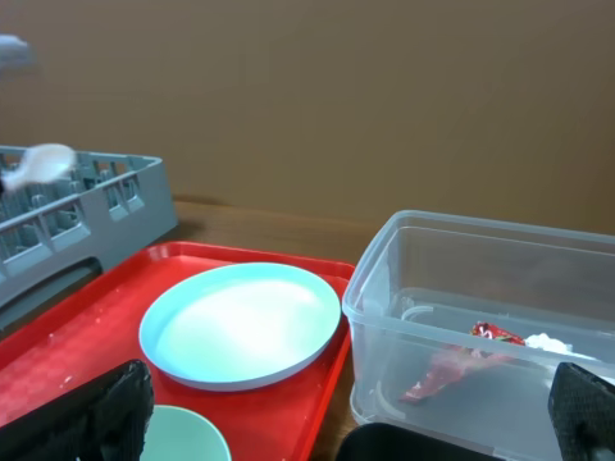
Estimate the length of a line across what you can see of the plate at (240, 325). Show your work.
Physical size ≈ 17.7 cm
Opposite edges: (140, 326), (336, 326)
Apparent size = 336 − 140 = 196 px
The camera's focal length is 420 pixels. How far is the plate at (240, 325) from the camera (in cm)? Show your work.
Distance = focal length × physical size ÷ apparent size = 420 × 17.7 ÷ 196 = 37.9 cm
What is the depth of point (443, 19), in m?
0.503
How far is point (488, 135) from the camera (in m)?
0.544
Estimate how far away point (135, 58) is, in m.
0.641
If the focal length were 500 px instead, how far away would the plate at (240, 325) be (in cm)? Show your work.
Distance = focal length × physical size ÷ apparent size = 500 × 17.7 ÷ 196 = 45.2 cm
